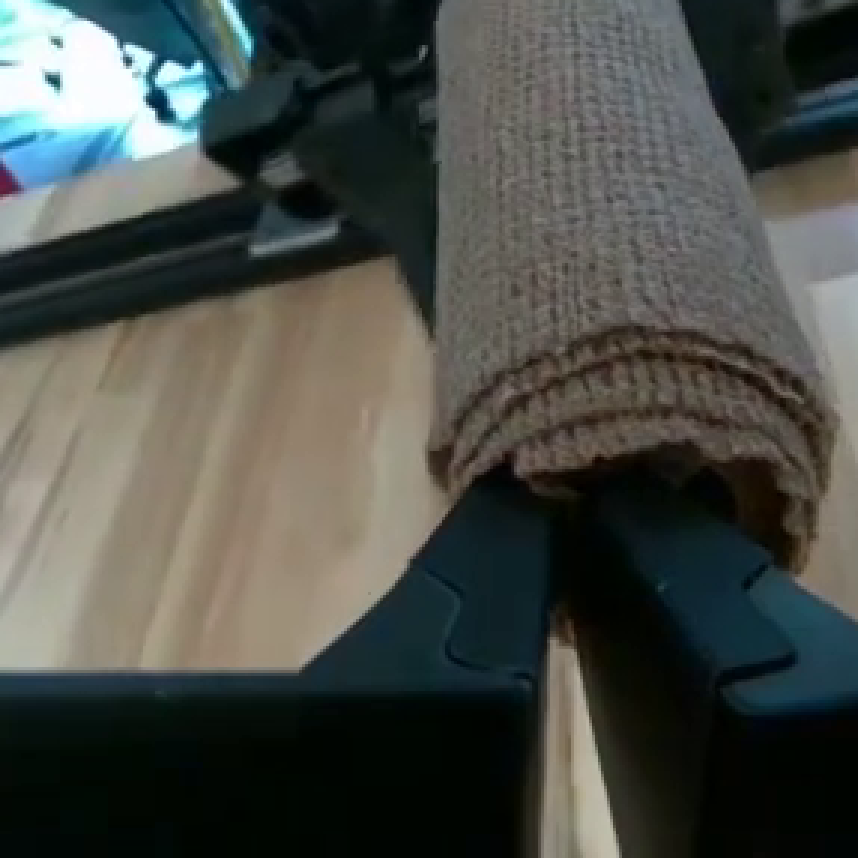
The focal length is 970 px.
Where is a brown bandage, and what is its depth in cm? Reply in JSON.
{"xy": [611, 231], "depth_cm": 11.0}
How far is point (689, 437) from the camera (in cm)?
9.4
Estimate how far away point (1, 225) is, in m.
0.682
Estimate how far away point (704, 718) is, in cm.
6.0
